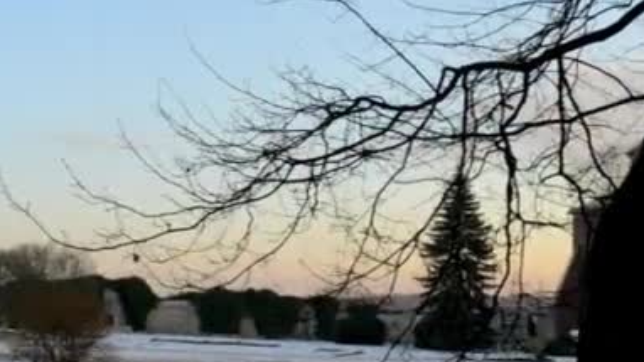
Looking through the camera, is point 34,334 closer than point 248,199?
No

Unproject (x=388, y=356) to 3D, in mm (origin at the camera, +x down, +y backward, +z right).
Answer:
(850, -6694, 323)

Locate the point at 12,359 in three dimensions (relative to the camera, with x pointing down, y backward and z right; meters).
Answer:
(5.83, -45.43, -10.09)

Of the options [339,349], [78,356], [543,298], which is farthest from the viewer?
[339,349]

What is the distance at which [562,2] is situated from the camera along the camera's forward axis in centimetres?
631

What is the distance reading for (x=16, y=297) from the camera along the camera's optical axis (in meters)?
47.2

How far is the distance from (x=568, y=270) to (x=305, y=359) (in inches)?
2114

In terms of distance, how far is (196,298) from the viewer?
741cm

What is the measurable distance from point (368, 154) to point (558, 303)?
172cm

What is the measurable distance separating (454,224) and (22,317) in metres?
35.0

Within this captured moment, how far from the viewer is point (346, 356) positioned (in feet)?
208

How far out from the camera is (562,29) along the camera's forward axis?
628cm

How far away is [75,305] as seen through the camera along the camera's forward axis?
1523 inches

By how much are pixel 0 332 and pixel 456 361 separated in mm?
73451

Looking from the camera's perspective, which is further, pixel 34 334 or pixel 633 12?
pixel 34 334

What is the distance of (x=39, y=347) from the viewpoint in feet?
128

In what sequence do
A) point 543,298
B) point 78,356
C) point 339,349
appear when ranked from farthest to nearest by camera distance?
point 339,349 → point 78,356 → point 543,298

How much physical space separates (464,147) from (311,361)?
5250cm

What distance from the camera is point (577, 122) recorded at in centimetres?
607

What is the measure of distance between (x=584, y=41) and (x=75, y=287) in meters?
39.0

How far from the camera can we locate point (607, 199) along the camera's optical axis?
19.4 ft

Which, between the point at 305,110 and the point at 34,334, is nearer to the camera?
the point at 305,110

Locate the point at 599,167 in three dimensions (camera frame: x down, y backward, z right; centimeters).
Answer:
(-6, -614, 124)
